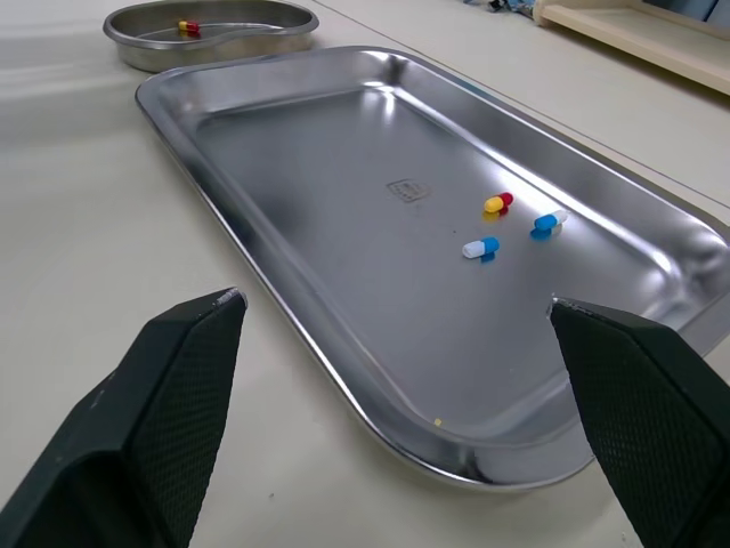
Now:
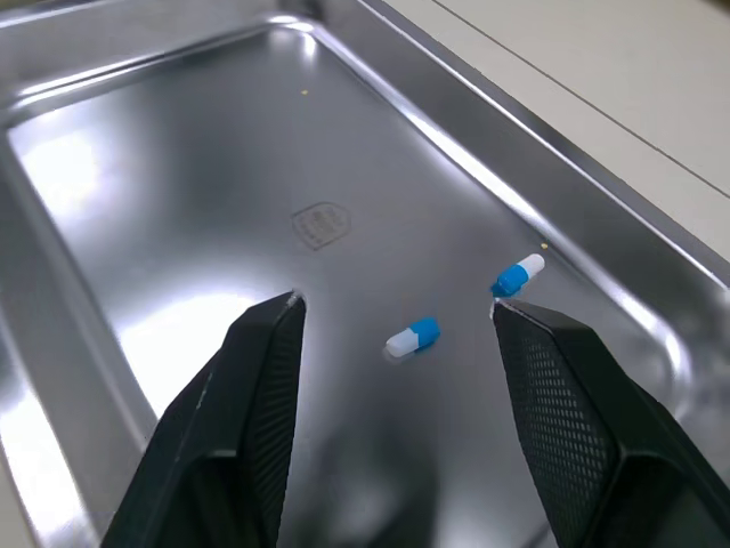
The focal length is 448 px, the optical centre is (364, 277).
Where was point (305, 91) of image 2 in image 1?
[391, 123]
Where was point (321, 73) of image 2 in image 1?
[401, 114]
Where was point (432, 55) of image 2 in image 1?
[480, 97]
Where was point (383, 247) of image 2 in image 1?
[454, 203]
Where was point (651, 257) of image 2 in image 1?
[644, 206]
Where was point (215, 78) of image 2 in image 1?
[330, 113]
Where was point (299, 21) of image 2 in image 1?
[384, 85]
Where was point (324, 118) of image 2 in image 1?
[406, 137]
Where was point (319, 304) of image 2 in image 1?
[414, 227]
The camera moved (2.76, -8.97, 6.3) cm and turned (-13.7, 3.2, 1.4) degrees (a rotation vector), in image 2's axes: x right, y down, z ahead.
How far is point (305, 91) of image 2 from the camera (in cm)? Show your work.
Same point in image 1: (391, 123)
Lens distortion: small
Without the rotation = (391, 123) rotated by (13.7, -3.2, -1.4) degrees = (362, -10)
Disparity in y = -10 - 91 = -101 px
Pixels from centre = -10 - 277 = -287 px
Depth = (focal length * move down - pixels from centre * move ahead) / disparity = (448 * (-8.97) - (-287) * 6.3) / (-101) = (-4018.56 - (-1808.1)) / (-101) = -2210.46 / (-101) = 21.9 cm
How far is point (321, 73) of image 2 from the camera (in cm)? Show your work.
Same point in image 1: (401, 114)
Lens distortion: small
Without the rotation = (401, 114) rotated by (13.7, -3.2, -1.4) degrees = (373, -22)
Disparity in y = -22 - 73 = -95 px
Pixels from centre = -22 - 277 = -299 px
Depth = (focal length * move down - pixels from centre * move ahead) / disparity = (448 * (-8.97) - (-299) * 6.3) / (-95) = (-4018.56 - (-1883.7)) / (-95) = -2134.86 / (-95) = 22.5 cm
